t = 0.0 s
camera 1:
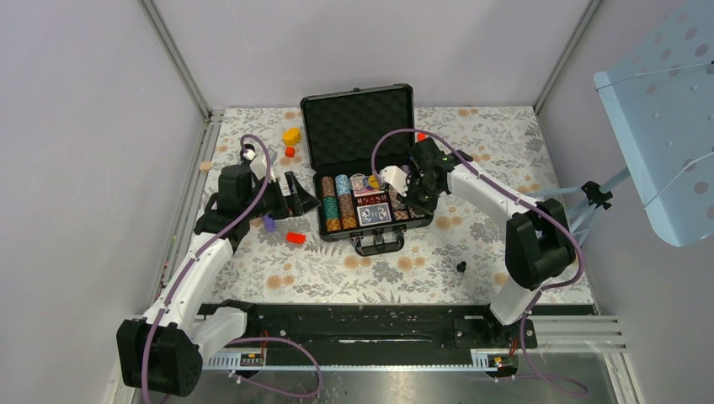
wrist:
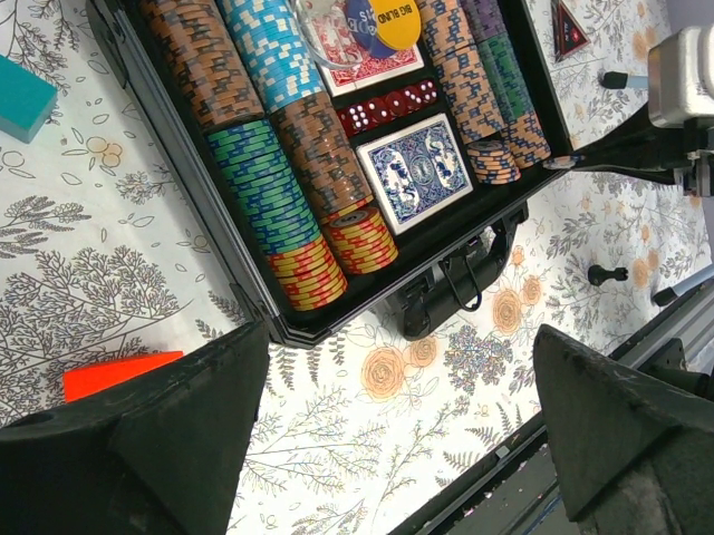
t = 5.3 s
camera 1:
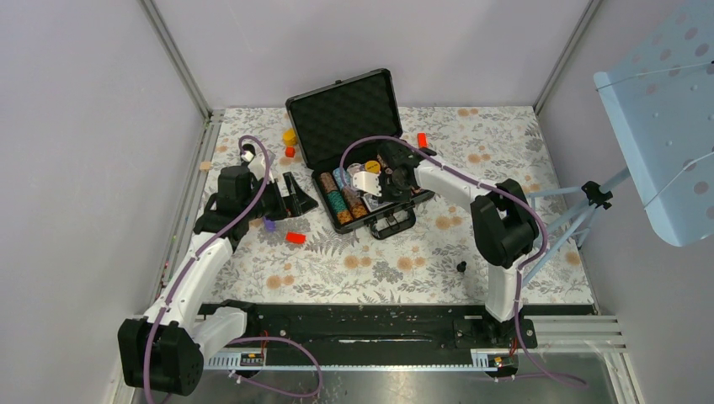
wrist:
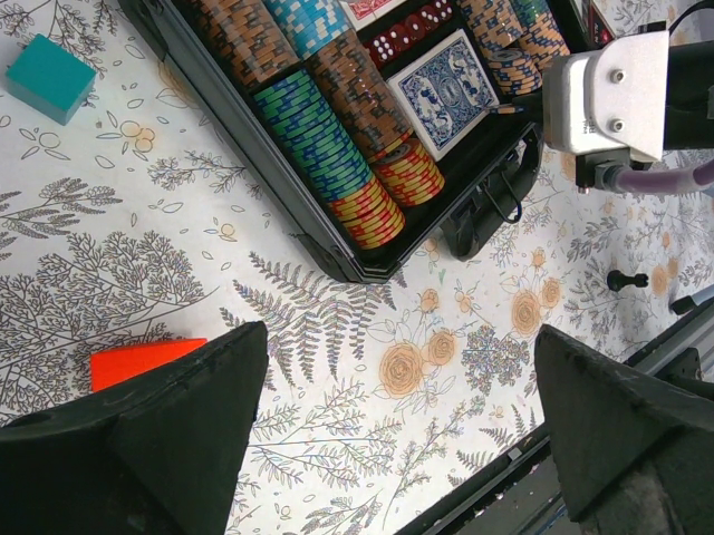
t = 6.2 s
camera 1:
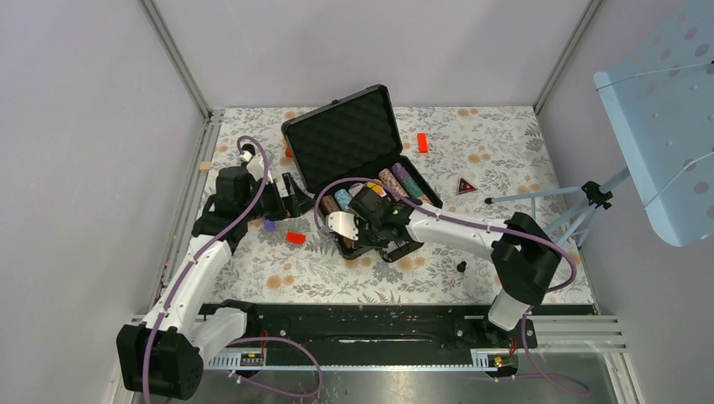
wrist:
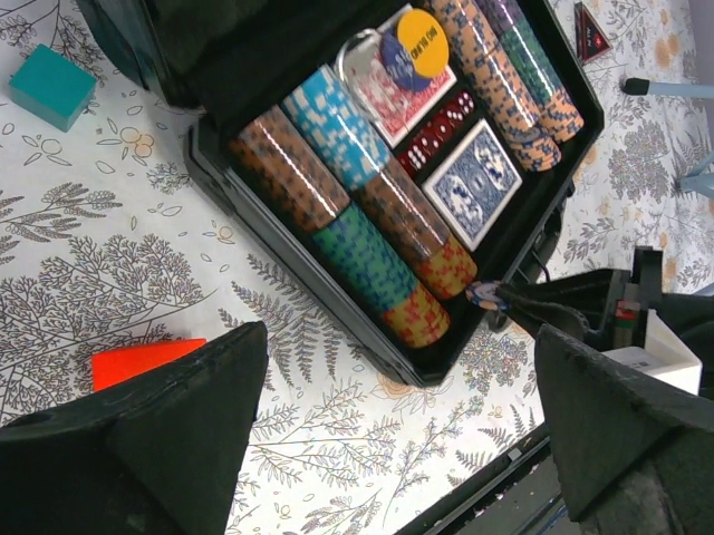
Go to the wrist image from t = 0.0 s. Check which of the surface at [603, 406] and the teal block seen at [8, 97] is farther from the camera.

The teal block seen at [8, 97]

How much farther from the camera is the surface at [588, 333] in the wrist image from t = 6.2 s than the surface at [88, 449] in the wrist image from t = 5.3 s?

15.2 centimeters

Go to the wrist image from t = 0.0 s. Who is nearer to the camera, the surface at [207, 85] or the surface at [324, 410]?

The surface at [207, 85]

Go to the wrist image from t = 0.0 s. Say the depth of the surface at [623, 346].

Roughly 54.4 centimeters

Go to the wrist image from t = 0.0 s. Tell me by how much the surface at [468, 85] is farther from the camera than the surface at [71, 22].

Roughly 9.6 centimeters

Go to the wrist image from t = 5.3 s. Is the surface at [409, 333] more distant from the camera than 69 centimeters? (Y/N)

N

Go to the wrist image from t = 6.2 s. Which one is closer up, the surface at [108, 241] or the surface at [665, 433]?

The surface at [665, 433]

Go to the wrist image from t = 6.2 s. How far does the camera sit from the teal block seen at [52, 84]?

Roughly 23.5 centimeters

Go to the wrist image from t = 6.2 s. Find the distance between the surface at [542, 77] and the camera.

Roughly 38.2 centimeters

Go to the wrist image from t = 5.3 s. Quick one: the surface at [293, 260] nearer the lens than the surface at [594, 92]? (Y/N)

N

